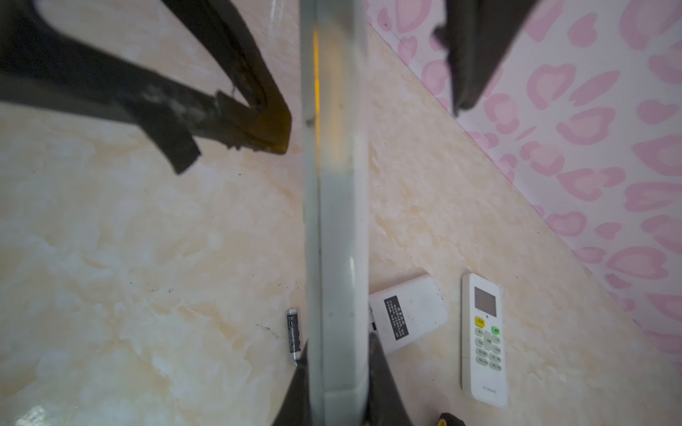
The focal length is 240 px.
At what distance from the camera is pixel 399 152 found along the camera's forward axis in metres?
0.367

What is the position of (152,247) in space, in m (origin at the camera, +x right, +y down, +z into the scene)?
(-0.155, 0.027, 0.199)

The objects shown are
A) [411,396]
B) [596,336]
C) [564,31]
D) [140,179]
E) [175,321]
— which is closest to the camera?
[175,321]

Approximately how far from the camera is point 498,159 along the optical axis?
1.608ft

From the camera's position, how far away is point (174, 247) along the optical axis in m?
0.205

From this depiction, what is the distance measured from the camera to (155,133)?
53 millimetres

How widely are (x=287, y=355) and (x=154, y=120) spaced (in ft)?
0.681

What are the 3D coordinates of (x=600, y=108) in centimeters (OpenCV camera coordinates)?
(40.4, -15.3, 36.8)

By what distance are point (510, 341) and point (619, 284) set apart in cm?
36.8

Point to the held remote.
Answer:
(339,240)

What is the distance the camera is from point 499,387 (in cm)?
26.6

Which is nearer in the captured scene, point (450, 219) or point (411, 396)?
point (411, 396)

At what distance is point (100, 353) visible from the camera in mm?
165

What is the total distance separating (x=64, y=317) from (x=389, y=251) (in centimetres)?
28.3

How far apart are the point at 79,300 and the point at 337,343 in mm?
223

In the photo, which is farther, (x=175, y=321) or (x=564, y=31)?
(x=564, y=31)

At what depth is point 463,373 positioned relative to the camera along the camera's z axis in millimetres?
266

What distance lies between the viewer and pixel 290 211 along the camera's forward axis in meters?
0.259
